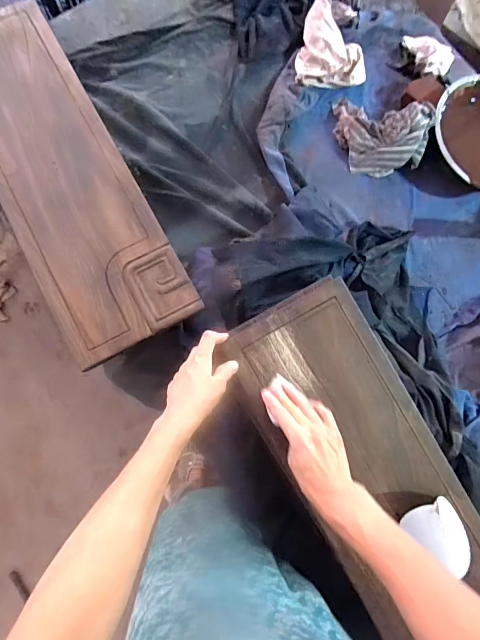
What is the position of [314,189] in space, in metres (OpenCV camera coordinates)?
(0.147, -0.257, 0.693)

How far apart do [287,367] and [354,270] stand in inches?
10.12

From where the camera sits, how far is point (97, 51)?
27.70 inches

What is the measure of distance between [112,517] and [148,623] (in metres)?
0.240

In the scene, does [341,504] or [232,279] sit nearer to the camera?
[341,504]

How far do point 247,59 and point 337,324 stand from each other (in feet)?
2.007

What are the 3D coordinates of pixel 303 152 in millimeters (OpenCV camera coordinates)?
(132, -345, 723)

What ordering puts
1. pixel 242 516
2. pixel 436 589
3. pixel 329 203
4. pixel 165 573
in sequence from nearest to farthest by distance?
1. pixel 436 589
2. pixel 165 573
3. pixel 242 516
4. pixel 329 203

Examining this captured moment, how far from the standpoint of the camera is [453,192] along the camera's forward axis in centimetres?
74.7

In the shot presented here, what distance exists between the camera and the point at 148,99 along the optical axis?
71.2 cm

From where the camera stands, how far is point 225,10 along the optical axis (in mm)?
755

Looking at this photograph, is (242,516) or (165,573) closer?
(165,573)

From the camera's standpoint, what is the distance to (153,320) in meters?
0.574

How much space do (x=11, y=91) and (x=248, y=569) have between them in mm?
890

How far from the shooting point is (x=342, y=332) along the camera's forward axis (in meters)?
0.537

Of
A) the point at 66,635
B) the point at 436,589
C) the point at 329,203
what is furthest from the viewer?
the point at 329,203

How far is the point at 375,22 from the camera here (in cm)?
77.4

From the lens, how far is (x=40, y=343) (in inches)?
47.66

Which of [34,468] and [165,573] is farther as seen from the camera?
[34,468]

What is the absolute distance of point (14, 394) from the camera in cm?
118.6

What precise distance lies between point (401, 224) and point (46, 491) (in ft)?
4.319

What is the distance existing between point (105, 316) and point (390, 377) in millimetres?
453

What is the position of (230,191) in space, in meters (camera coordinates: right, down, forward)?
(-0.018, -0.252, 0.691)
